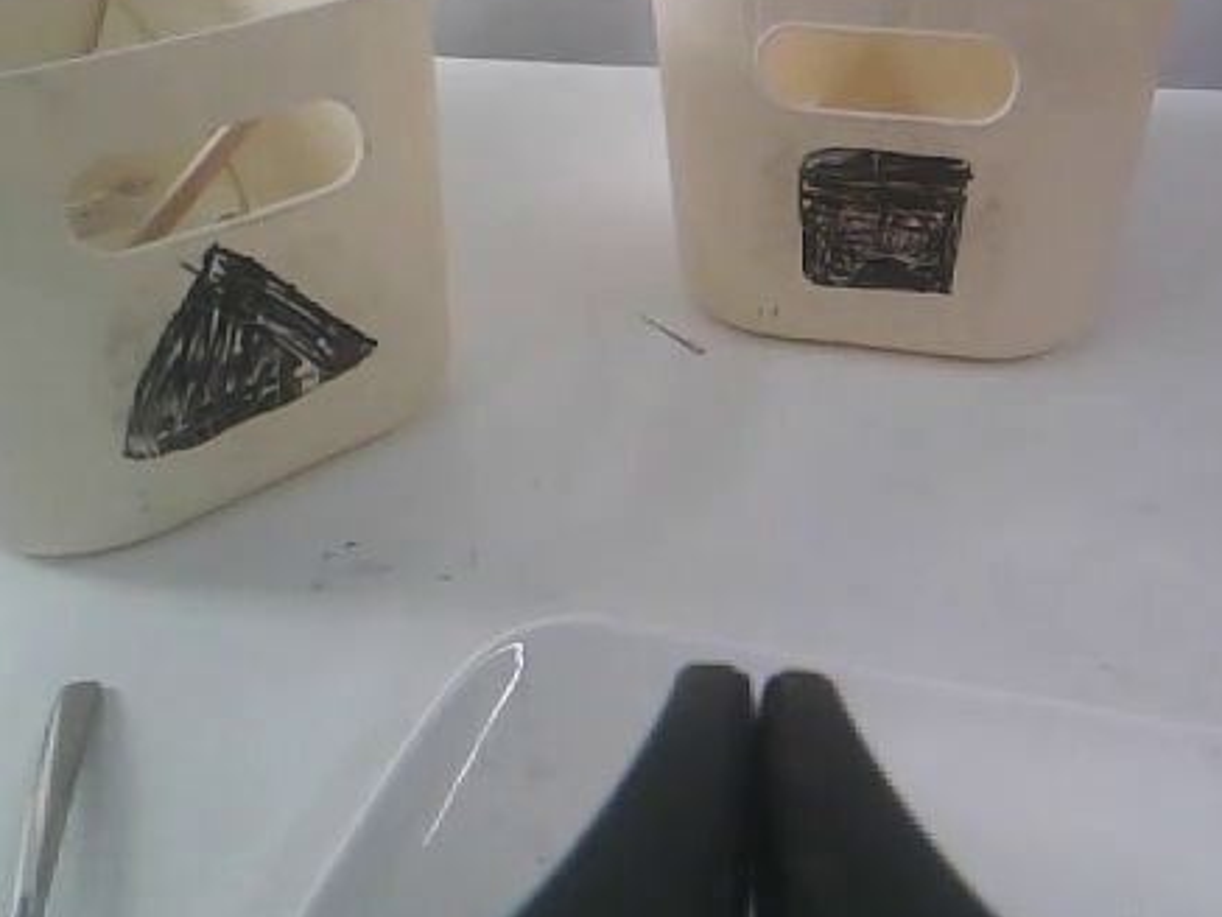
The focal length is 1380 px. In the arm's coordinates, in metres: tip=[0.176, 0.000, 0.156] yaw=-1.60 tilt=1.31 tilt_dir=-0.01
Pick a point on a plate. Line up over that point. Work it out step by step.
Plate: at (1122, 873)
Spot straight below the gripper: below the picture
Offset right in the picture ≈ 0.081 m
Offset up in the picture ≈ 0.116 m
Picture right, in the arm's axes = (cos(yaw), sin(yaw)) = (cos(-1.60), sin(-1.60)) = (-0.029, -1.000)
Picture up, in the arm's axes = (-sin(yaw), cos(yaw)) = (1.000, -0.029)
Move = offset right * picture right + offset up * picture up = 0.081 * (-0.029, -1.000) + 0.116 * (1.000, -0.029) = (0.114, -0.084) m
Goal = tip + move = (0.176, 0.000) + (0.114, -0.084) = (0.290, -0.084) m
Distance to move = sqrt(0.114^2 + (-0.084)^2) = 0.142 m
Lined up already (within 0.02 m)? 0.142 >= 0.02, so no
